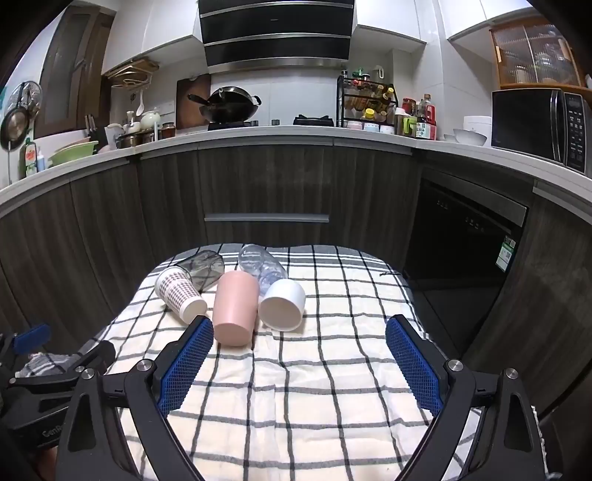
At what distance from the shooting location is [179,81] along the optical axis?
1.086 m

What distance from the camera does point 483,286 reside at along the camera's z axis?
1.595 feet

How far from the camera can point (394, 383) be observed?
0.247 m

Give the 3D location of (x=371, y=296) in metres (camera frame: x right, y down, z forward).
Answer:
(0.138, 0.083, 0.419)

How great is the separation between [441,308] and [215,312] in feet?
2.543

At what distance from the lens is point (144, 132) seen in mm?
1110

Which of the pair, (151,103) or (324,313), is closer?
(324,313)

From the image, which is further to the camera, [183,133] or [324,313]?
[183,133]

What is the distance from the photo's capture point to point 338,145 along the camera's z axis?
850 mm

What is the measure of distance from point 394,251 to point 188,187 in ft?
3.419

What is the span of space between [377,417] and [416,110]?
1361 mm

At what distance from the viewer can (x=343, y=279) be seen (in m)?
0.473

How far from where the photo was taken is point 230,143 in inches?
33.56

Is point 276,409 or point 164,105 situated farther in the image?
point 164,105

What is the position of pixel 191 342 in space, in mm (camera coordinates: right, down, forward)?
(-47, 38, 86)

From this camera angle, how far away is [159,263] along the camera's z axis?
3.748 feet

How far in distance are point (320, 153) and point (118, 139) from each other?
4.688 feet

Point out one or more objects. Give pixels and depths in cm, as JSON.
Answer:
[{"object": "pink cup", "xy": [236, 313], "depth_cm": 29.8}]
